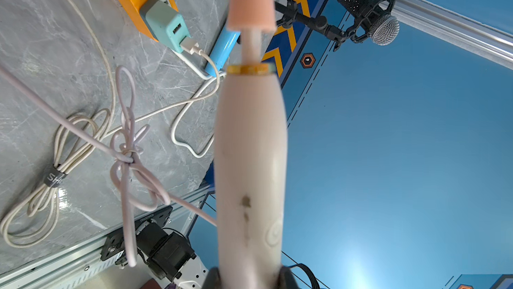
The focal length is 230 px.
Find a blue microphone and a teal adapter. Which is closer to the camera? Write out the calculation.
Blue microphone: pixel (227, 39), depth ≈ 44.2 cm
Teal adapter: pixel (165, 22), depth ≈ 24.7 cm
Comparison: 24.7 < 44.2
Closer: teal adapter
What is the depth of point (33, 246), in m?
0.339
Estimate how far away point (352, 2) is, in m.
0.474
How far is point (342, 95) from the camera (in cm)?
69.6
